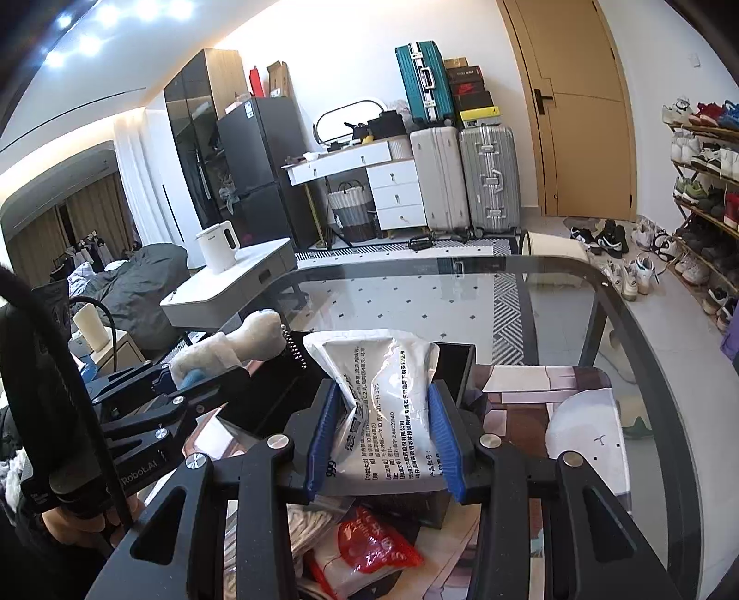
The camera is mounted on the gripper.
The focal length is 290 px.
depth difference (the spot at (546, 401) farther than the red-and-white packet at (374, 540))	0.084 m
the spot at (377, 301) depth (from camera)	0.481 m
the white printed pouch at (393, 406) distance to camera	0.111 m
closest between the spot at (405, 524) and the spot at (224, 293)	the spot at (405, 524)
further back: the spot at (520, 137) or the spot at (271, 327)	the spot at (520, 137)
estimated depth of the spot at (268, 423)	0.229 m
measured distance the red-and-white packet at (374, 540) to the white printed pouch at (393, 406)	0.110 m
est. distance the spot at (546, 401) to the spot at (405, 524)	0.164 m
